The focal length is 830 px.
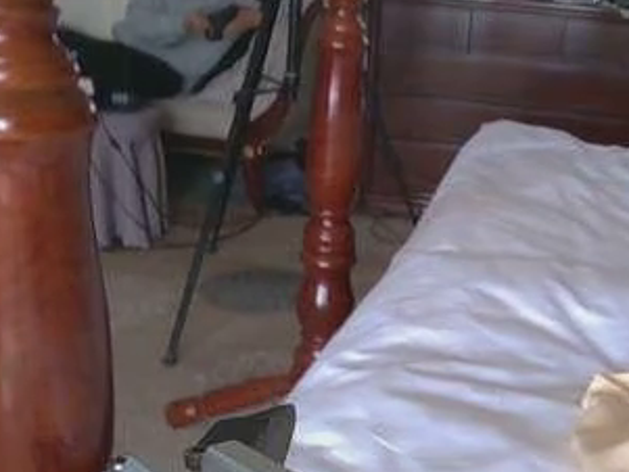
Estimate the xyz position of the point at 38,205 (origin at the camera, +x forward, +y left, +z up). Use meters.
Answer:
(0.521, 0.161, 0.018)

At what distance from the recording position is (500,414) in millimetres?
583

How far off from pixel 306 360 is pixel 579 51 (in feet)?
6.688

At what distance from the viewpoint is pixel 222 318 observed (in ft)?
7.546

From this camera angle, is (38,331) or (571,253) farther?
(571,253)

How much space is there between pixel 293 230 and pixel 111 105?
2.517 ft

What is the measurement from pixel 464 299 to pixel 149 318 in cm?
160.4

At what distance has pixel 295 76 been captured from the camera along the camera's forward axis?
7.290 feet

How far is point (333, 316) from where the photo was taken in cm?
150.6

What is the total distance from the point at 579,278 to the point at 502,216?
24.7 cm

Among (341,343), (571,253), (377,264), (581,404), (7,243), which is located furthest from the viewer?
(377,264)

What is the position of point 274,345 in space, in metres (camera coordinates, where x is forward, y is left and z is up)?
(2.135, 0.092, -0.279)

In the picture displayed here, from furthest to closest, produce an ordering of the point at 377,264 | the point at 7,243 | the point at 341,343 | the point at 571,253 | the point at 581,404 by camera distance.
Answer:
the point at 377,264 > the point at 571,253 > the point at 341,343 > the point at 581,404 > the point at 7,243

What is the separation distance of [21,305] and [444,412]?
0.935 feet

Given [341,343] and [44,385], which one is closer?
[44,385]

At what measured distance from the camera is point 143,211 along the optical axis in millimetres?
2812

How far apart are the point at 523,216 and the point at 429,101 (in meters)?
2.206

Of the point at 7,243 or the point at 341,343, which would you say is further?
the point at 341,343

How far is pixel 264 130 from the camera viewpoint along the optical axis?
3164mm

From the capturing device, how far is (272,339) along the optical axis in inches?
85.69

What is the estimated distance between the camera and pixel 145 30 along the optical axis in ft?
10.520

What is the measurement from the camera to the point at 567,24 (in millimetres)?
3016

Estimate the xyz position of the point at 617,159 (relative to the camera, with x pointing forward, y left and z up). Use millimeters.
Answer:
(1517, -582, 147)
